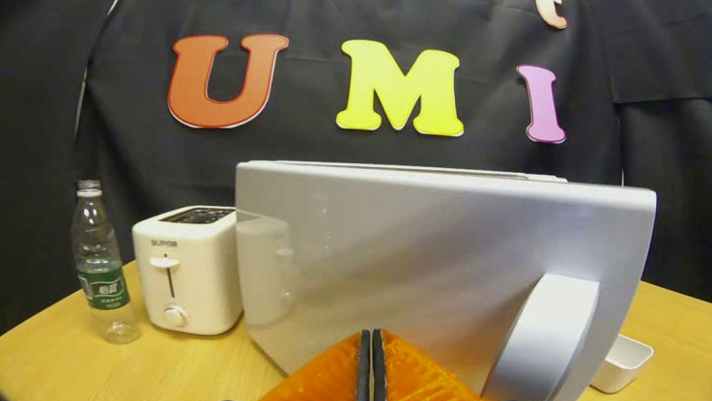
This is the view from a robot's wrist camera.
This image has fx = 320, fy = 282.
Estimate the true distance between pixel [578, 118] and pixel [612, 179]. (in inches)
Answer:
Approximately 11.0 inches.
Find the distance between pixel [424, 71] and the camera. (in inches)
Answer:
Approximately 29.0 inches.
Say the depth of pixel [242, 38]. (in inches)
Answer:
Approximately 25.9 inches.
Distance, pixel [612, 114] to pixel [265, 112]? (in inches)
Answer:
Approximately 44.9 inches.
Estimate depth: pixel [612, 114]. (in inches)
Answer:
Approximately 30.7 inches.
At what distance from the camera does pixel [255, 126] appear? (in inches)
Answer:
Approximately 26.8 inches.
